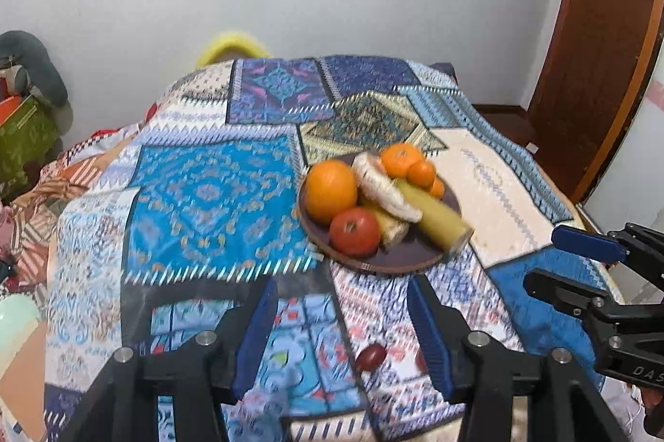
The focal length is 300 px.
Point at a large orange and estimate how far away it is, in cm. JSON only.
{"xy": [331, 183], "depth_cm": 29.3}
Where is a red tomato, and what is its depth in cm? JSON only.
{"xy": [355, 235], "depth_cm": 27.2}
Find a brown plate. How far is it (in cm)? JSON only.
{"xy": [416, 252], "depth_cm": 30.9}
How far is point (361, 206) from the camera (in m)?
0.319
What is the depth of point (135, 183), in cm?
33.5
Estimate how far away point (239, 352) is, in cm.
7.4
